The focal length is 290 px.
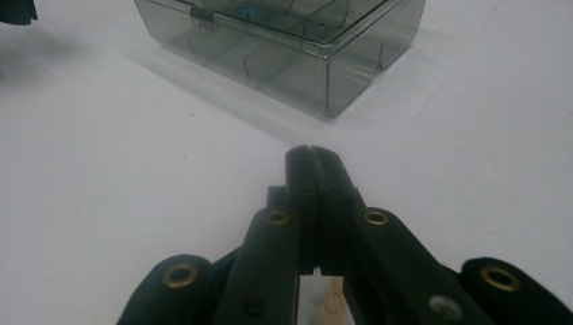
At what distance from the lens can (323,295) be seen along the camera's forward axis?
0.110 meters

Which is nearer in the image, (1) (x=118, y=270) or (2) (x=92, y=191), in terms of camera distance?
(1) (x=118, y=270)

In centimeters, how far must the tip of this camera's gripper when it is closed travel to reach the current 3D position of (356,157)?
5.1

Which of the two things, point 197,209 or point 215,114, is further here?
point 215,114

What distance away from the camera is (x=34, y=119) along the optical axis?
0.658ft

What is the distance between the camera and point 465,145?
0.153m

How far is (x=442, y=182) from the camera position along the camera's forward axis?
139 millimetres

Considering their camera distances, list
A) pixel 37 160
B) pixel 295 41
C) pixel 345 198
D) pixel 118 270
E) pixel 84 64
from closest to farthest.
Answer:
pixel 345 198
pixel 118 270
pixel 295 41
pixel 37 160
pixel 84 64

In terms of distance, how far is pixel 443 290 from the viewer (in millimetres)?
51

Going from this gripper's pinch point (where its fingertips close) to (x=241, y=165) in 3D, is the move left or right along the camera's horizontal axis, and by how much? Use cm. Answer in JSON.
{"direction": "left", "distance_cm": 3.3}

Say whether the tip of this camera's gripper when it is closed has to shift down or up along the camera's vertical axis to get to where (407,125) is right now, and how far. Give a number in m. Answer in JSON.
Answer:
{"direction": "up", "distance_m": 0.027}

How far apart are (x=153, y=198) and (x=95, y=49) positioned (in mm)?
199

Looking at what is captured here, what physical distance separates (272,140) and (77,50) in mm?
226

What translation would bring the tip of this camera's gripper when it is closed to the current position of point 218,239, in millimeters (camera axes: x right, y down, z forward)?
(-39, 27, 17)

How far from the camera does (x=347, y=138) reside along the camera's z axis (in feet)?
0.535

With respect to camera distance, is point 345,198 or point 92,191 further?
point 92,191

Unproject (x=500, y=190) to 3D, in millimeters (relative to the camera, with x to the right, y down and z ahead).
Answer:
(99, 13, 134)

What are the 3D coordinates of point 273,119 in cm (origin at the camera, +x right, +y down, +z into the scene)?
(-0.8, -2.6, 17.9)

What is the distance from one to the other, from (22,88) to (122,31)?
10.1cm

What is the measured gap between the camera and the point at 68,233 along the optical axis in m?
0.138

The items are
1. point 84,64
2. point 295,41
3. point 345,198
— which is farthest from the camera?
point 84,64

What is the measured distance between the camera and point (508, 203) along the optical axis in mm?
129

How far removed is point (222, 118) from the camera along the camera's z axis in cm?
18.4

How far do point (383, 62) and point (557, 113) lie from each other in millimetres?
101

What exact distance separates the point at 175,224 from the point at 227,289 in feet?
0.308

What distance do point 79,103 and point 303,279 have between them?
203 mm

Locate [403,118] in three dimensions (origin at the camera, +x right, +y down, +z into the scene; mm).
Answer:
(68, -25, 170)
